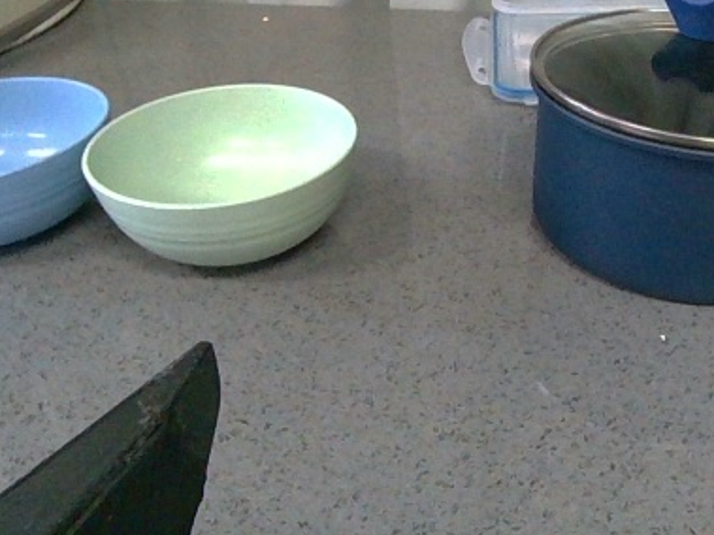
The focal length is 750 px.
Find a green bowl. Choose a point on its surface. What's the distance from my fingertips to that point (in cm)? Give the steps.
Where the fingertips would meet: pixel (509, 363), depth ≈ 10.0 cm
Green bowl: pixel (221, 176), depth ≈ 43.0 cm
Ahead = object depth - fingertip depth = 43.0 - 10.0 = 33.0 cm
Right of the fingertips ≈ -13.9 cm
Down from the fingertips ≈ -3.4 cm
Straight-line distance = sqrt(ahead^2 + right^2 + down^2) = sqrt(33.0^2 + (-13.9)^2 + (-3.4)^2) = 36.0 cm
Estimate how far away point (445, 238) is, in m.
0.401
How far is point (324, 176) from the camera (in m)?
0.350
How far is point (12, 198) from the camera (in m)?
0.356
